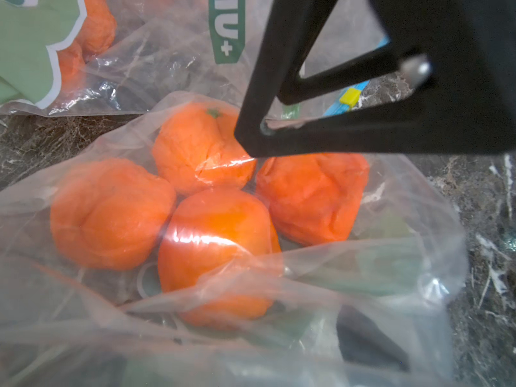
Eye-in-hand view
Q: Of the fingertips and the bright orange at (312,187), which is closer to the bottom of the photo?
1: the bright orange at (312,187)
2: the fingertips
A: 2
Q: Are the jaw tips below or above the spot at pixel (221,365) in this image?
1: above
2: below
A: 1
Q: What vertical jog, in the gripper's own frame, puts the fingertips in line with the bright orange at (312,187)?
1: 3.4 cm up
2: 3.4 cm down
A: 1
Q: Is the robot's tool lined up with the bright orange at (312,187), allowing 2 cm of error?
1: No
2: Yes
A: 1
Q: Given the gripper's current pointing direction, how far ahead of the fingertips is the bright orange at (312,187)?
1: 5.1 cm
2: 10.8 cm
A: 1
